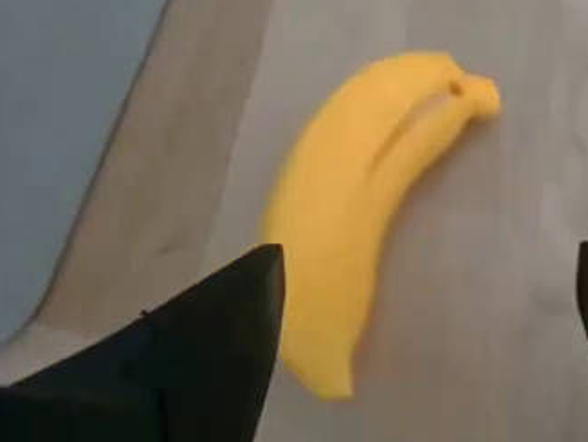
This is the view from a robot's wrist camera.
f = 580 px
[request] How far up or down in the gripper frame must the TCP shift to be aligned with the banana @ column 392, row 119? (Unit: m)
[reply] Up: 0.010 m
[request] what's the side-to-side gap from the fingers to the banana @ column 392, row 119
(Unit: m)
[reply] Left: 0.005 m
